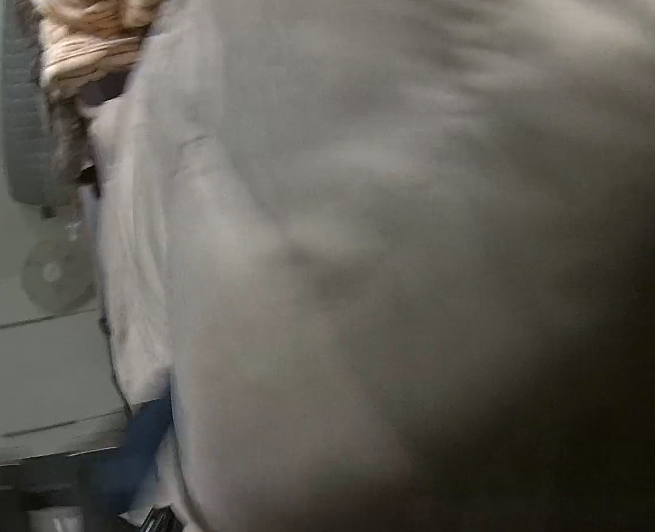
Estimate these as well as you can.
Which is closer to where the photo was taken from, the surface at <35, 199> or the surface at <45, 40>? The surface at <45, 40> is closer.
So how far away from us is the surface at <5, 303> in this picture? Depth: 146 cm.
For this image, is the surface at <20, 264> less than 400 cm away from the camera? yes
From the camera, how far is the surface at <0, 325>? About 141 cm.
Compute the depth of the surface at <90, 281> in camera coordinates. 184 cm, roughly.
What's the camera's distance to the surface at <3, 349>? The camera is 138 cm from the surface at <3, 349>.
